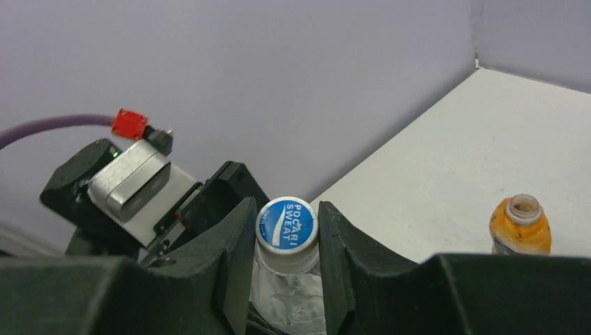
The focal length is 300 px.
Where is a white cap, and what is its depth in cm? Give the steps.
Location: (286, 218)
Opposite edges: (286, 197), (288, 273)
Span in pixels = √((288 − 286)² + (273 − 197)²) = 76 px
Real span ≈ 3.2 cm
Depth = focal length × real span / span in pixels = 300 × 3.2 / 76 = 12.6 cm
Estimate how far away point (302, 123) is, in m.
0.668
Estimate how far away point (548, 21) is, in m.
0.592
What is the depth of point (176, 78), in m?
0.516
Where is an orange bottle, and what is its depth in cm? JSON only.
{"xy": [520, 227], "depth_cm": 33.7}
